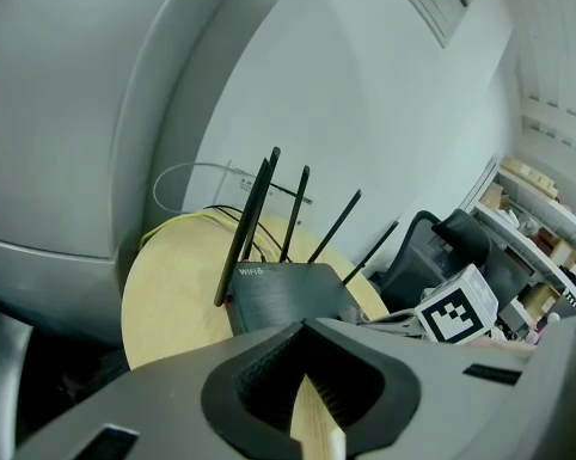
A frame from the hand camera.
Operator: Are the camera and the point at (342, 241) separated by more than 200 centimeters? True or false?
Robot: False.
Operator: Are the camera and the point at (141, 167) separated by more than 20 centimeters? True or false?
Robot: True.
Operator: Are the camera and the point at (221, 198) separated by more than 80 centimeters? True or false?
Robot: False.
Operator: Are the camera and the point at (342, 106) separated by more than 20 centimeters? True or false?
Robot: True.
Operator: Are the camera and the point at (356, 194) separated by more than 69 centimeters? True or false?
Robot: False.
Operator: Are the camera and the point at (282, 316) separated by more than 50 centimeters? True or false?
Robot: False.
